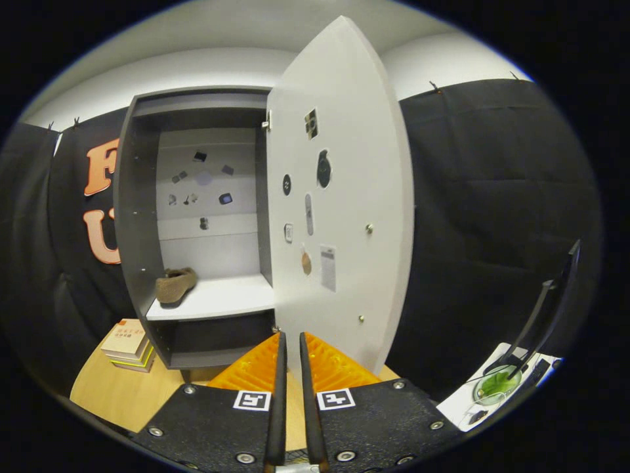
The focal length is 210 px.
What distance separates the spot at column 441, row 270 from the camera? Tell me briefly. Roughly 854 mm.
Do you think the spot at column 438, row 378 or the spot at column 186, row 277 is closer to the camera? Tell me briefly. The spot at column 186, row 277 is the nearer one.
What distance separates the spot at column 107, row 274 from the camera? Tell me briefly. 615 mm from the camera.
